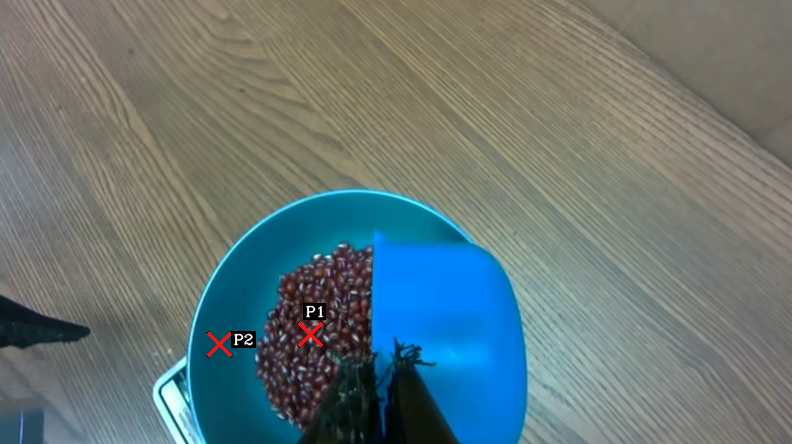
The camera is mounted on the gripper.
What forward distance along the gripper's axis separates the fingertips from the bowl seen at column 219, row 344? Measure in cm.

Ignoring sideways offset, the bowl seen at column 219, row 344 is ahead of the fingertips along the tool axis by 11.8 cm.

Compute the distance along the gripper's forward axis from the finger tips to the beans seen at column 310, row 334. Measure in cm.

Along where the gripper points, the separation between its tips and the beans seen at column 310, row 334 is 14.1 cm.

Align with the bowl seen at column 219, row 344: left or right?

From the hand's current position, the bowl seen at column 219, row 344 is to the left.

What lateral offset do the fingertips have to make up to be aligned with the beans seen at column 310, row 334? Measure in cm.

The lateral shift required before the jaws line up with the beans seen at column 310, row 334 is 4.9 cm left.

